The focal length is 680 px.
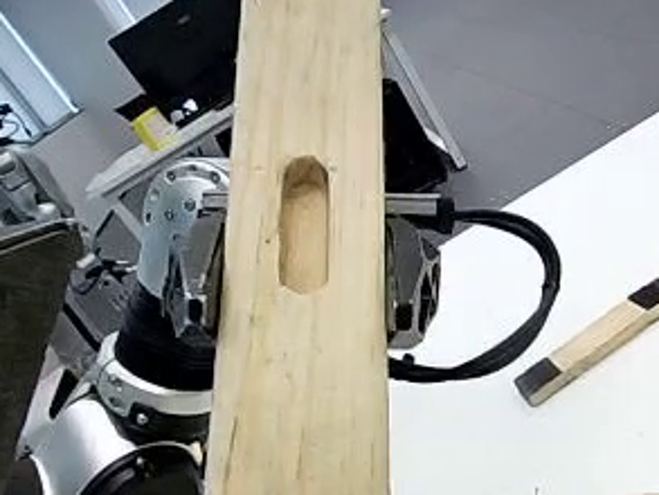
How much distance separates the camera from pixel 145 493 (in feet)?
1.122

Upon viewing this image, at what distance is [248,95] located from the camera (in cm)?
12.9

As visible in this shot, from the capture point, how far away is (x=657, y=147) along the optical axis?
644mm

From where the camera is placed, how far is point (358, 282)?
11.3 centimetres

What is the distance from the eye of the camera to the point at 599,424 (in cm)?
42.5

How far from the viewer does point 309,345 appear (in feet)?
0.366

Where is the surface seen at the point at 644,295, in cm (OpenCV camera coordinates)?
(22.2, 3.4, 46.8)

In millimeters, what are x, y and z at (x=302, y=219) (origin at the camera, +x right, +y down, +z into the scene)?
(-5, -5, 118)

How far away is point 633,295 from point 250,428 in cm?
43.0

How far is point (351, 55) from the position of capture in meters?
0.130

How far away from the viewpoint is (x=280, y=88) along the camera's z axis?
0.128 meters

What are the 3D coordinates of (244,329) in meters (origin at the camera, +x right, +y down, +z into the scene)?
(-0.014, 0.013, 0.116)

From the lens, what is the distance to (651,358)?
439 mm

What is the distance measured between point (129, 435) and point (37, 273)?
27.4 cm
